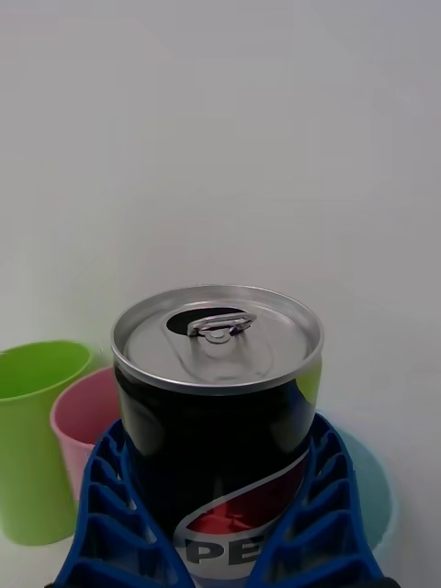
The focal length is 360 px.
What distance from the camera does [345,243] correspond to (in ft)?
1.04

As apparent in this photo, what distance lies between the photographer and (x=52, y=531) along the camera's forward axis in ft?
1.52

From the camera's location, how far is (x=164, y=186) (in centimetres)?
39.8

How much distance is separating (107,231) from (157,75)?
0.19 m

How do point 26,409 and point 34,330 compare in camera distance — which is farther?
point 34,330

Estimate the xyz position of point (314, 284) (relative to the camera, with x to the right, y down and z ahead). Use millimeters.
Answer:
(93, -12, 343)

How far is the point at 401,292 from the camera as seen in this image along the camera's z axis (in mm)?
305

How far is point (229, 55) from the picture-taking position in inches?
12.95

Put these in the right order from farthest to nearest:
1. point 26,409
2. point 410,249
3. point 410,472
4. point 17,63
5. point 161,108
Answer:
1. point 17,63
2. point 26,409
3. point 161,108
4. point 410,472
5. point 410,249

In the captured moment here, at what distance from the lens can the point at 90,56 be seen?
0.40 metres

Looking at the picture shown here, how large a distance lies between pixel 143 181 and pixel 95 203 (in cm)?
8.8

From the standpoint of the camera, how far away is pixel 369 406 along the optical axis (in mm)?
347

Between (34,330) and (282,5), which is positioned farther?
(34,330)

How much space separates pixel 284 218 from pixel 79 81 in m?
0.30

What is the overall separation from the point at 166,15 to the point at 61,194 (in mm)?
253

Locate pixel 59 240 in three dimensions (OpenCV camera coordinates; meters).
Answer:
(-0.226, -0.081, 0.518)

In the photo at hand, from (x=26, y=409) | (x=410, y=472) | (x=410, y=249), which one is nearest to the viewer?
(x=410, y=249)

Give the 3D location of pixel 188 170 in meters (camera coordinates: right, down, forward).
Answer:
(-0.029, -0.132, 0.377)

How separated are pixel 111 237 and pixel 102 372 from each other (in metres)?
0.17

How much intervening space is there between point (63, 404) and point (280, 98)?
1.233 feet

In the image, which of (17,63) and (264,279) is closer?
(264,279)

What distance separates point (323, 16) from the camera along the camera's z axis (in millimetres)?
285

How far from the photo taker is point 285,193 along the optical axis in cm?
33.4
